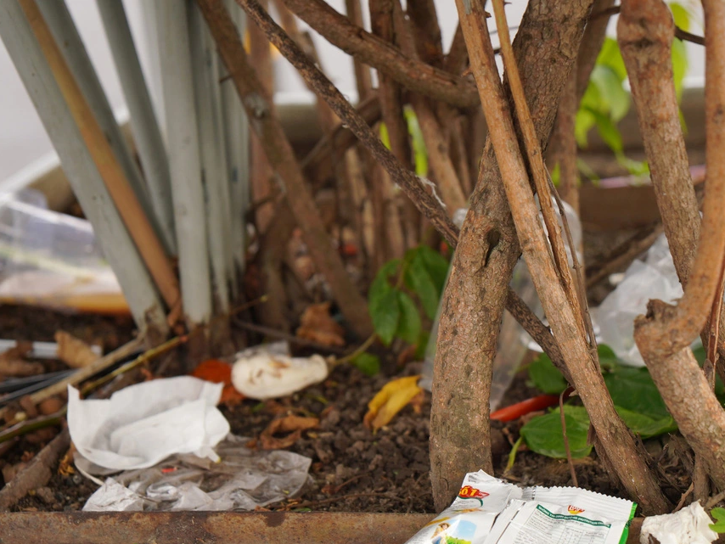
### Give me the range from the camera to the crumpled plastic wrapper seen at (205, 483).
728 millimeters

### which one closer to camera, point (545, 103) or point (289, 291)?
point (545, 103)

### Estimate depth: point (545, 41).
569 millimeters

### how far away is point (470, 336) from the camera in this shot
609 millimeters

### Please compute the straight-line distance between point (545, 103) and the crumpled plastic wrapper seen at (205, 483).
330 millimeters

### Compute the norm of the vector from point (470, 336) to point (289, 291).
392 millimeters

